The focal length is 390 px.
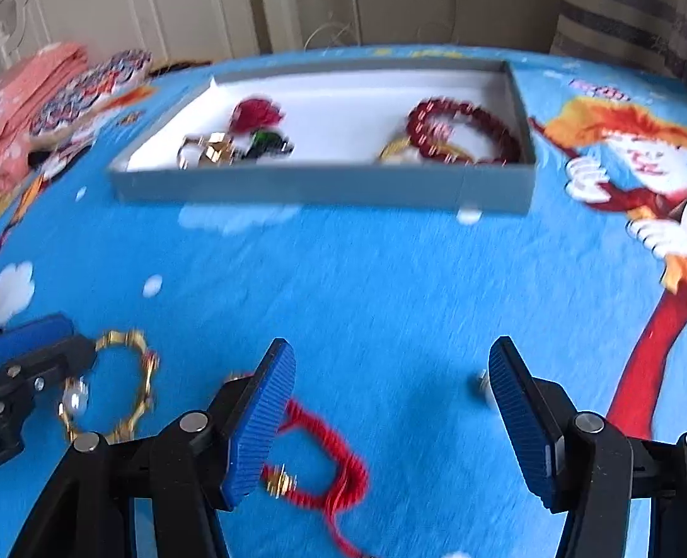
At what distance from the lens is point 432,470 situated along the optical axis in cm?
12.6

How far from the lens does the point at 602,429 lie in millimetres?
61

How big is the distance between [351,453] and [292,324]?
0.221ft

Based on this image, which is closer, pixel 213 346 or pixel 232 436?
pixel 232 436

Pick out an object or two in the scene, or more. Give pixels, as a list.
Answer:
- red bead bracelet (463, 128)
- bangle (129, 383)

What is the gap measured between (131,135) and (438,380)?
40.3 cm

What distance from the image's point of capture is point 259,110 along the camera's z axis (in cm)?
28.6

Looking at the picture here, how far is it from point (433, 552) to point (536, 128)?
0.906ft

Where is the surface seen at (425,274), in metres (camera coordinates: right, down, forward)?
(0.039, -0.002, 0.182)

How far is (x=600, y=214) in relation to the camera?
0.185 m

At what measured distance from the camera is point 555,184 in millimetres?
207

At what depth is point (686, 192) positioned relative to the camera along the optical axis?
184 millimetres

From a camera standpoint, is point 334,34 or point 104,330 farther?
point 334,34

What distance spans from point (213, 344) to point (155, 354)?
0.032m

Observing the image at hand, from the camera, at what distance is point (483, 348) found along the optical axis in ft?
0.499

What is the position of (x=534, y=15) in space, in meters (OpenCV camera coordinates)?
(0.427, -0.611, 0.666)

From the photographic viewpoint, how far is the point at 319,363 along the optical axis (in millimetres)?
162

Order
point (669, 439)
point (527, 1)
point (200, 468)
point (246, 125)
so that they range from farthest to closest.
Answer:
point (527, 1), point (246, 125), point (669, 439), point (200, 468)
